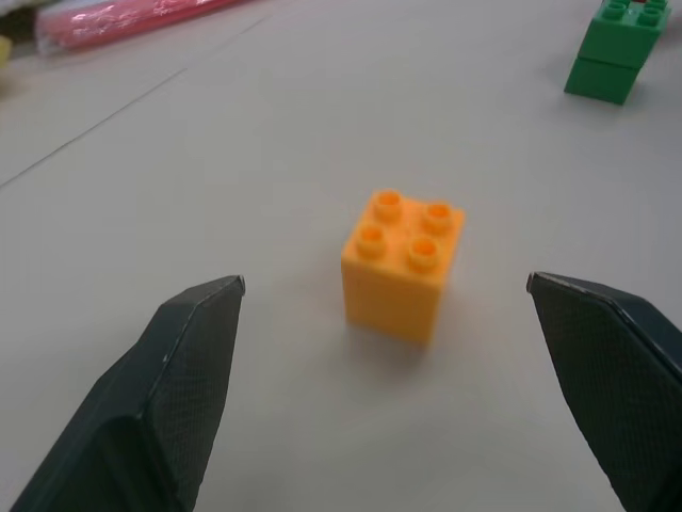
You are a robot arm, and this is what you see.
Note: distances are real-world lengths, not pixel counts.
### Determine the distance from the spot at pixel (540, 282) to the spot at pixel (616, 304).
1 inch.

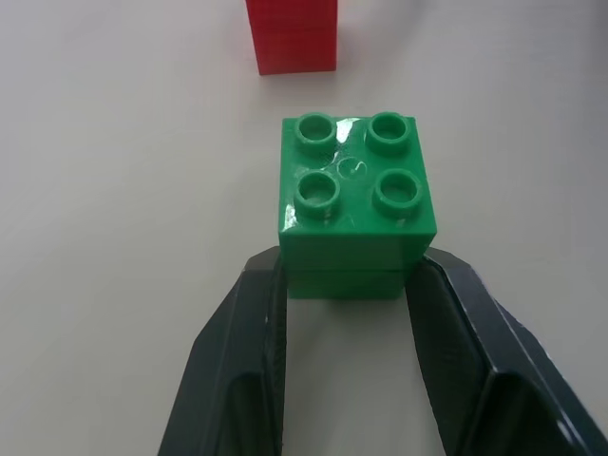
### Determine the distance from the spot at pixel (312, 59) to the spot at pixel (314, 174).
3 inches.

